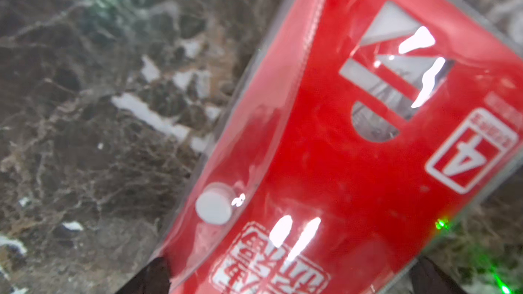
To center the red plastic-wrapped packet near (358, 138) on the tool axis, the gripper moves 2cm right and 5cm up.
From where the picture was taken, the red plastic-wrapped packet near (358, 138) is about 8cm away.
